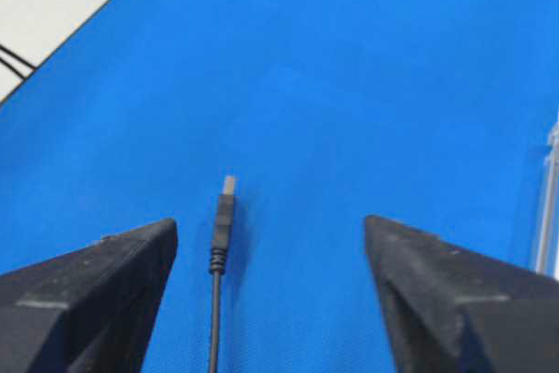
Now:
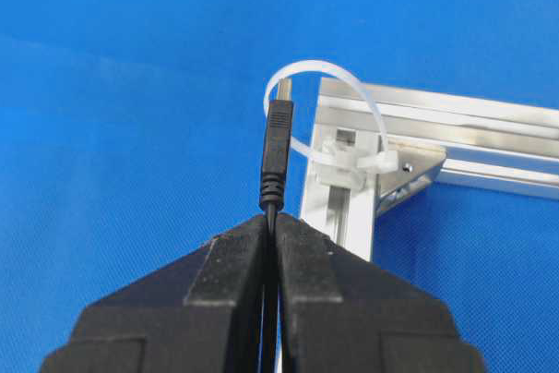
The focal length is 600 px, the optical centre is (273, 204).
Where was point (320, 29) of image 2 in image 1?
out of view
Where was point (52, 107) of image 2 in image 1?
[334, 88]
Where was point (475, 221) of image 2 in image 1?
out of view
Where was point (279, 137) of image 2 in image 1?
moved
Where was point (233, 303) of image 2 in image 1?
on the gripper
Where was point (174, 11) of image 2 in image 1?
[437, 38]
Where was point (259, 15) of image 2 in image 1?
[510, 57]
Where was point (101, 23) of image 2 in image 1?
[375, 34]
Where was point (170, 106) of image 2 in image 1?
[433, 110]
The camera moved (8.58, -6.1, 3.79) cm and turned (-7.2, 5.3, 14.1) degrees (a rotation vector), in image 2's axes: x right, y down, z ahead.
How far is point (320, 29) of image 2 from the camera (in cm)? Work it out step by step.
Match in image 1: out of view, so can't triangulate
Estimated depth ≈ 31.3 cm
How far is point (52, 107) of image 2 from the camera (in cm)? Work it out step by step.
Match in image 1: (334, 88)
Lens distortion: small
Without the rotation = (334, 88) rotated by (7.2, -5.3, -14.1) degrees = (239, 4)
Shift in x = 239 - 52 = 187 px
Pixels from centre = 239 - 273 = -34 px
Depth = (focal length × move right - pixels from centre × move ahead) / shift = (600 × 8.58 - (-34) × 3.79) / 187 = (5148 - (-128.86)) / 187 = 5276.86 / 187 = 28.2 cm
